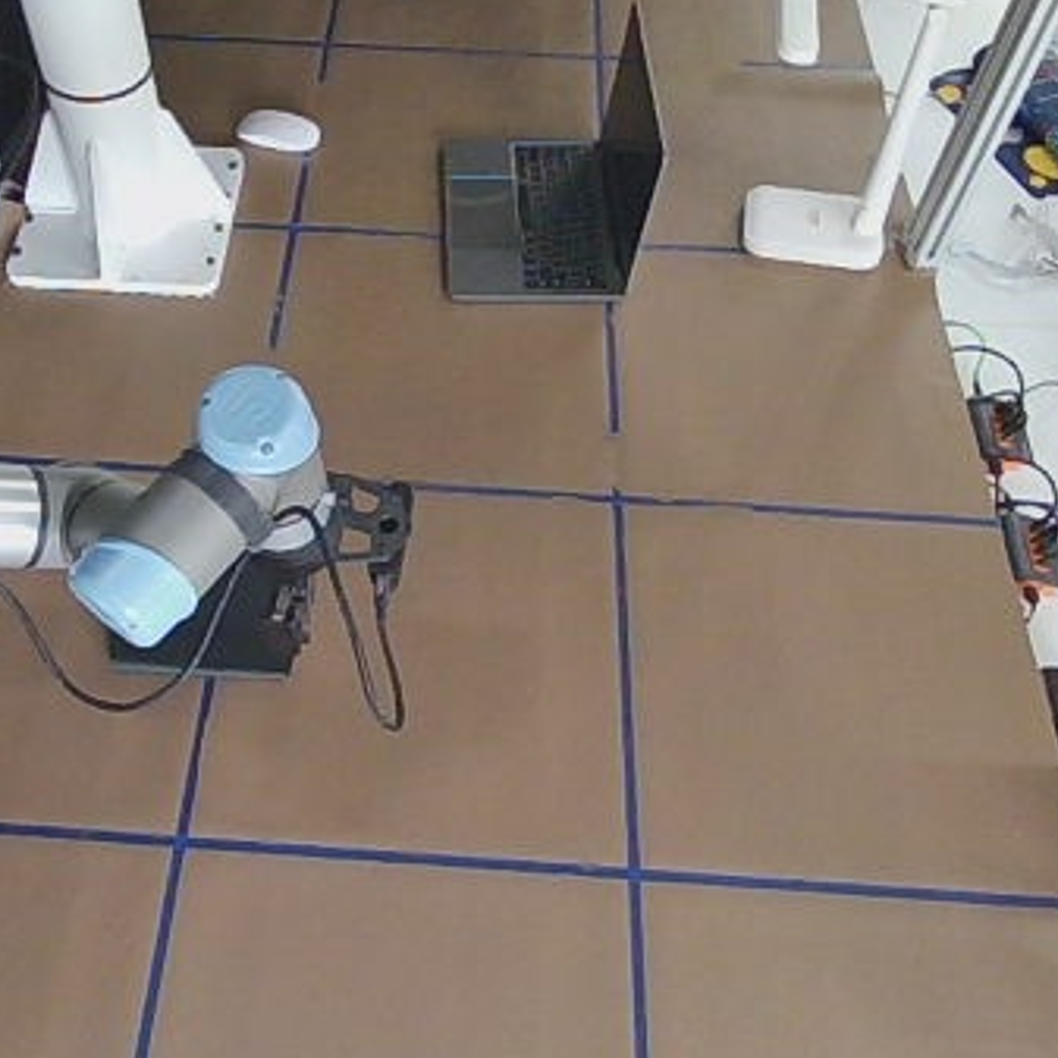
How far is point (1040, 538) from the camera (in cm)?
128.5
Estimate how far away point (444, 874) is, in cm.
100.6
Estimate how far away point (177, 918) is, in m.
0.983
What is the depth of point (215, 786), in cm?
105.6
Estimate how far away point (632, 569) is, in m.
1.184
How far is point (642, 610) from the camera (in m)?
1.161
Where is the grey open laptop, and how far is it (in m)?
(544, 221), 1.474 m
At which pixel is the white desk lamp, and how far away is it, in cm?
(795, 224), 145.4 cm
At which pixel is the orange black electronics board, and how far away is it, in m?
(1031, 538), 1.289 m
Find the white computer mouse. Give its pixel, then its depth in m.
(280, 130), 1.561 m
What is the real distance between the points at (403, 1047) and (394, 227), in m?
0.970
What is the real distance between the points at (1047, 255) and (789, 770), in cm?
94.9
